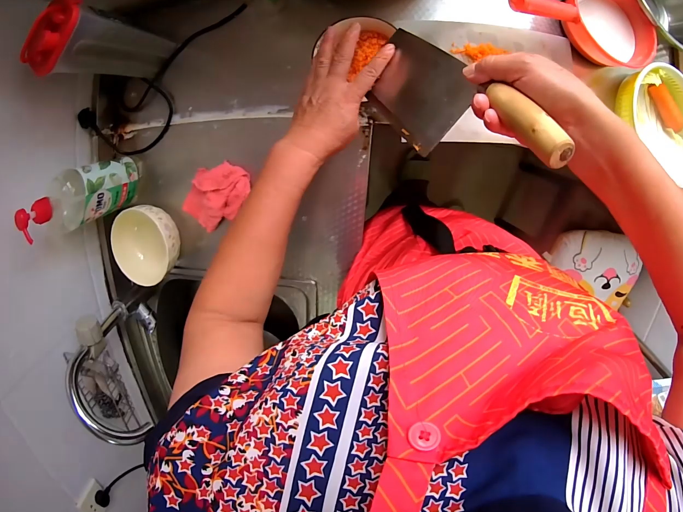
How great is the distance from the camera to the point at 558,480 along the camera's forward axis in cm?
11.6

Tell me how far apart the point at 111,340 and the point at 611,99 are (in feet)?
3.59

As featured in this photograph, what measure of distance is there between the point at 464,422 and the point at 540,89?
0.22 meters

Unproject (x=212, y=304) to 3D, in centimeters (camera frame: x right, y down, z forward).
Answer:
(-13.3, 4.7, 32.4)

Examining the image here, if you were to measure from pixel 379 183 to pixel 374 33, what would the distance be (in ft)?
2.96

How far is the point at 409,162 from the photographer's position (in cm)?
121.5

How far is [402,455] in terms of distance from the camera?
0.14 m

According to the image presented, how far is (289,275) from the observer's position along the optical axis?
0.60 metres

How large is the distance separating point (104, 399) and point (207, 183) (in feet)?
1.48

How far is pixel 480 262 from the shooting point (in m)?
0.25

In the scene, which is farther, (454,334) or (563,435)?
(454,334)

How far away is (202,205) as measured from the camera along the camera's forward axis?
53.1 cm

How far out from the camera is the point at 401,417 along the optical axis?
0.505 ft

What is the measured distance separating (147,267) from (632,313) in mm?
1369

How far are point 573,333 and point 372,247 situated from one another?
0.36 metres

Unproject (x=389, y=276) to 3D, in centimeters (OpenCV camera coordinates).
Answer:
(3.4, 1.5, 23.6)

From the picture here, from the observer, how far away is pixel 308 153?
0.35m

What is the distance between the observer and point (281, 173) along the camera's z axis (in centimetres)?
34.8

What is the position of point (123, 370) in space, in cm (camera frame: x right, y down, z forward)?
(-52.5, 25.7, 64.3)
